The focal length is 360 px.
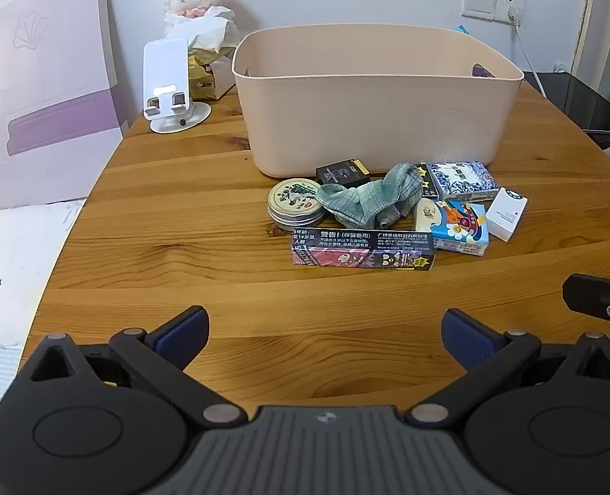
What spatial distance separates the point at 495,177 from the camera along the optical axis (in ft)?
1.153

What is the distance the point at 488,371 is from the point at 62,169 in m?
0.936

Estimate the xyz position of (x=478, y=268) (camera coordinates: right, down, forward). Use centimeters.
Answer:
(14.5, 1.9, 27.2)

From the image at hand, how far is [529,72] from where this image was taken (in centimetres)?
67.2

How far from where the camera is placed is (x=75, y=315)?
26.1 centimetres

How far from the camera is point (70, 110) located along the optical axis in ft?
2.045

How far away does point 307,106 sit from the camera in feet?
0.930

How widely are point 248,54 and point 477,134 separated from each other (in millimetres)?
278

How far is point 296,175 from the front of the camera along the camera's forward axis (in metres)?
0.350

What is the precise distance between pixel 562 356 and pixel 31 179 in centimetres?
104.5

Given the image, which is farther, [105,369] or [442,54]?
[442,54]

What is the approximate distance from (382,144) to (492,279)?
6.23 inches

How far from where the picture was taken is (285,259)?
293 millimetres

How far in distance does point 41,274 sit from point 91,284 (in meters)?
0.510

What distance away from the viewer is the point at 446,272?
0.893 ft

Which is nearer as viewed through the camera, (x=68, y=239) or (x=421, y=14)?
(x=68, y=239)

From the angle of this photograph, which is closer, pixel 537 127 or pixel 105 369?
pixel 105 369

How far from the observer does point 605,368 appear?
6.3cm

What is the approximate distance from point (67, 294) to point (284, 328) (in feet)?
0.689

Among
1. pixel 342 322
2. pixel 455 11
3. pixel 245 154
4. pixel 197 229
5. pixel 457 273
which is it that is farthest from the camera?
pixel 455 11

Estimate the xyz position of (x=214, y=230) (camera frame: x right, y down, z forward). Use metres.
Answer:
(-0.084, -0.015, 0.321)

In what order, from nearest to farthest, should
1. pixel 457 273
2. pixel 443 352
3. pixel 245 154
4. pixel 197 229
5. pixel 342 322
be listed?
pixel 443 352
pixel 342 322
pixel 457 273
pixel 197 229
pixel 245 154

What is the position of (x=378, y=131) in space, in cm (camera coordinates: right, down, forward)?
(6.6, -10.5, 30.5)
